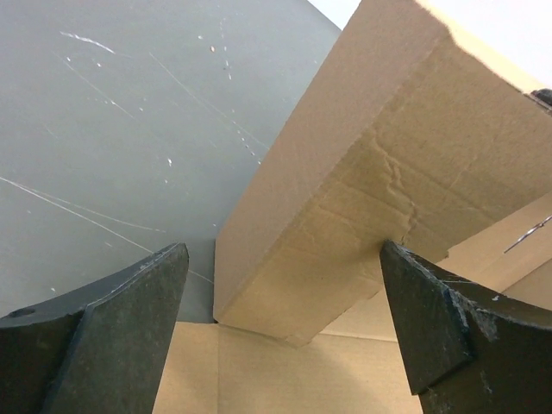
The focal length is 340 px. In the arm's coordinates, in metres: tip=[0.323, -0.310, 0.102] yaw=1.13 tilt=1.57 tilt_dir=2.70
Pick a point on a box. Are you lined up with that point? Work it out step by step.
Box: at (371, 172)
Where the gripper would land if lowered straight down: (266, 268)
Offset right in the picture ~ 0.011 m
Offset up in the picture ~ 0.007 m
Picture right, in the arm's axes = (cos(yaw), sin(yaw)) = (cos(1.13), sin(1.13)) = (0.427, 0.904)
Picture up, in the arm's axes = (-sin(yaw), cos(yaw)) = (-0.904, 0.427)
Move = offset right * picture right + offset up * picture up = 0.011 * (0.427, 0.904) + 0.007 * (-0.904, 0.427) = (-0.002, 0.013) m
Target = tip + move = (0.323, -0.310) + (-0.002, 0.013) = (0.321, -0.297) m
Distance to move = sqrt((-0.002)**2 + 0.013**2) = 0.013 m
Lined up (within 0.02 m)? 0.013 < 0.02, so yes
